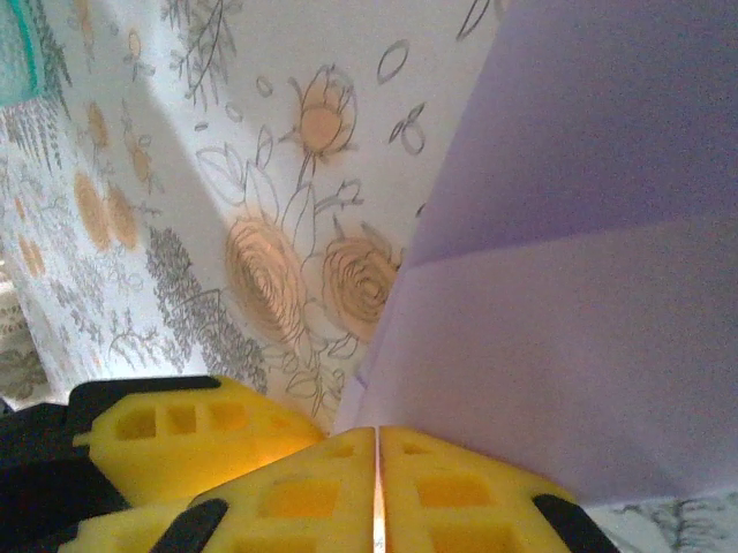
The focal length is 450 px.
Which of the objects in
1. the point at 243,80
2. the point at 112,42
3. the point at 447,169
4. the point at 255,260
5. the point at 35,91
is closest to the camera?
the point at 447,169

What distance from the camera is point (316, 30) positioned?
0.09 m

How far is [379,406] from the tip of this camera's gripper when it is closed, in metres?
0.008

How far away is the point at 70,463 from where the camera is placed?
0.352 ft

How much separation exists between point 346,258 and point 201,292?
0.08 meters

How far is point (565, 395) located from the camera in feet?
0.21

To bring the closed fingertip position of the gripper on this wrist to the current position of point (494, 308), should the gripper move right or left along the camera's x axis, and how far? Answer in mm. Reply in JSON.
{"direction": "right", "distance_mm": 18}

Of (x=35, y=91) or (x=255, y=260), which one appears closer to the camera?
(x=255, y=260)

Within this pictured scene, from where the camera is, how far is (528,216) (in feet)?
0.21

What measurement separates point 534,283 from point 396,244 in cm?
3.5

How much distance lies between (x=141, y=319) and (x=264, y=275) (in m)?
0.12

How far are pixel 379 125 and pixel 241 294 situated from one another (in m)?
0.08

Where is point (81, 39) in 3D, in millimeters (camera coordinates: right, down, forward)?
(-112, -91, 172)

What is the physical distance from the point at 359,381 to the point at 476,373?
0.152 feet

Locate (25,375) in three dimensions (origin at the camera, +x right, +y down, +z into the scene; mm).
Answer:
(-433, 124, 556)

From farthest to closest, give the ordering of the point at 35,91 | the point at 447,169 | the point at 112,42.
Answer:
the point at 35,91 > the point at 112,42 > the point at 447,169

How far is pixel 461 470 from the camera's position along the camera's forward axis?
0.232ft

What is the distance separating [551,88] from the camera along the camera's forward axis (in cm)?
6.2

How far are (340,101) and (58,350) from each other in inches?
17.86

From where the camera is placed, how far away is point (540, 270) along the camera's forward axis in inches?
2.54

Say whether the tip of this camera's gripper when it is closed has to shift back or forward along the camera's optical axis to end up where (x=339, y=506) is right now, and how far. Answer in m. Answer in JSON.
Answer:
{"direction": "back", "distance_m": 0.032}

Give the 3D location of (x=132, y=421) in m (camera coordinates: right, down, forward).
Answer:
(-0.066, 0.040, 0.122)

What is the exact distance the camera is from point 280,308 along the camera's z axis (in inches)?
5.19

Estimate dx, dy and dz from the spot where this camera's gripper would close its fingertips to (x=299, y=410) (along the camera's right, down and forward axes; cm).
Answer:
(-2.4, 0.7, 4.9)

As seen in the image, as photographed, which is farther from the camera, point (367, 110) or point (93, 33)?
point (93, 33)

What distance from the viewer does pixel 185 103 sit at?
0.440ft

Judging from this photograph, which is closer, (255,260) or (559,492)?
(559,492)
